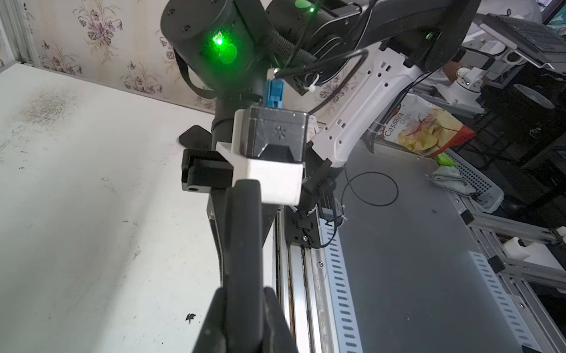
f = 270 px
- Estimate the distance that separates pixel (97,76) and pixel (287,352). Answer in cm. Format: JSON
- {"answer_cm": 89.9}
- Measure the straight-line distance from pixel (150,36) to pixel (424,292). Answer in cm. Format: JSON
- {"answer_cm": 83.4}
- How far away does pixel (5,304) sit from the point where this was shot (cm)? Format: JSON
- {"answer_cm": 32.6}
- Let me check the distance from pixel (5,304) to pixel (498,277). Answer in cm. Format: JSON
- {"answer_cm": 91.2}
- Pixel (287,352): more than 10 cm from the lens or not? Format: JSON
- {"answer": false}
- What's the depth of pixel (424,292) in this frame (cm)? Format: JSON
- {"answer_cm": 59.2}
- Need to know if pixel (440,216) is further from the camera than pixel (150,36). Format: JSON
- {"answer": true}
